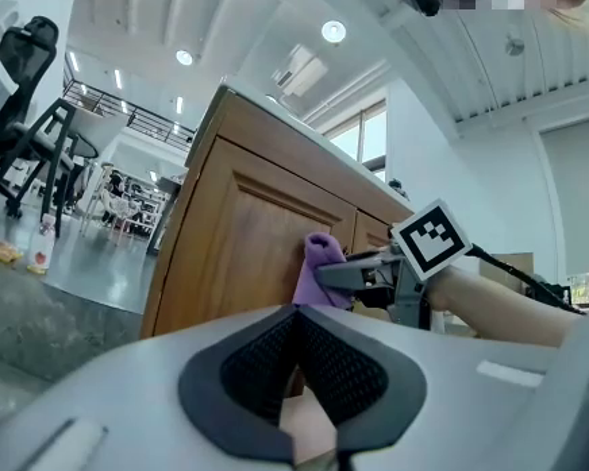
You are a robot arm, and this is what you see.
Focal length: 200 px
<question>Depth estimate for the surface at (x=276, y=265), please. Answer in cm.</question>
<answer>29 cm.</answer>
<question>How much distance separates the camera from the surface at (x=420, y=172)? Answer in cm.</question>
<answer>284 cm.</answer>
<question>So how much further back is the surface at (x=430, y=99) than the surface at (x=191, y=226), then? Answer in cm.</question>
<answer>165 cm.</answer>
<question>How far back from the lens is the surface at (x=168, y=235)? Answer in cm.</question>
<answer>20 cm.</answer>
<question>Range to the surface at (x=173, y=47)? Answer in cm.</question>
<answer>336 cm.</answer>
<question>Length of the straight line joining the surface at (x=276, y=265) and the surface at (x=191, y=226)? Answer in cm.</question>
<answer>13 cm.</answer>
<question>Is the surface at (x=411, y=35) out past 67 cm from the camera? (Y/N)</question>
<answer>Y.</answer>
